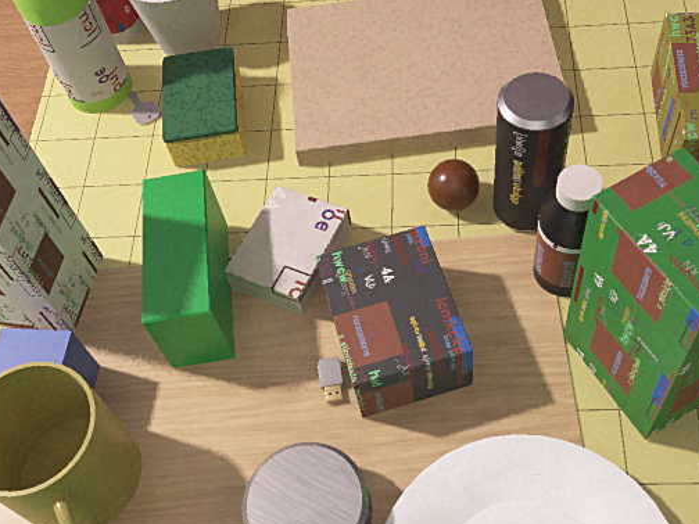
**Question:** Looking at this photo, is pixel (325, 255) farther from the camera than pixel (369, 100)? Write 1 for yes and 0 for no.
**Answer:** 0

**Question:** Estimate how far from the lens the bottle at (563, 228) is. Roughly is fine. Write numbers in words.
**Answer:** Six hundred twelve millimetres.

**Question:** Give me the range from the camera to pixel (612, 276). Roughly is fine. Write numbers in words.
**Answer:** Five hundred thirty-eight millimetres.

**Question:** What's the range from the camera to the box at (287, 250)? Roughly is fine. Write numbers in words.
**Answer:** Six hundred ninety-seven millimetres.

**Question:** what is distance between the bottle at (563, 228) and pixel (369, 100)
Roughly is fine. Write numbers in words.
**Answer:** Two hundred forty-five millimetres.

**Question:** How far from the camera would you say pixel (413, 268) is? Roughly is fine. Write numbers in words.
**Answer:** Six hundred forty-one millimetres.

**Question:** Depth of pixel (567, 448) from the viewer? Roughly is fine. Write numbers in words.
**Answer:** Six hundred three millimetres.

